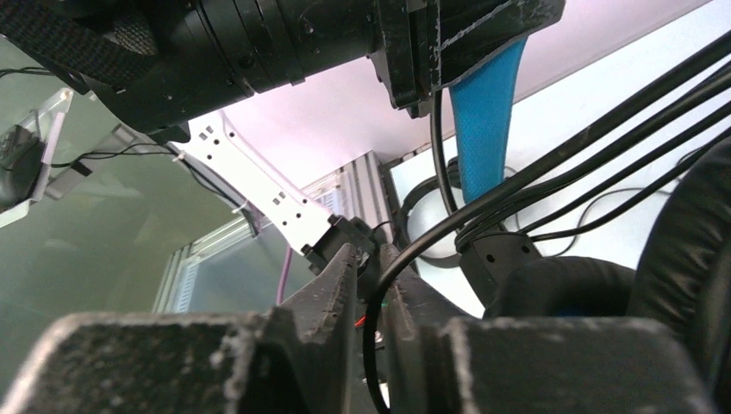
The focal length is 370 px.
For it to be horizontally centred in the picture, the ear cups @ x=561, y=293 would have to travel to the left.
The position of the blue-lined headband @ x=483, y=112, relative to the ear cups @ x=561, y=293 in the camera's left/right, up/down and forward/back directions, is 17 millimetres to the left, 82 millimetres up and 45 millimetres forward.
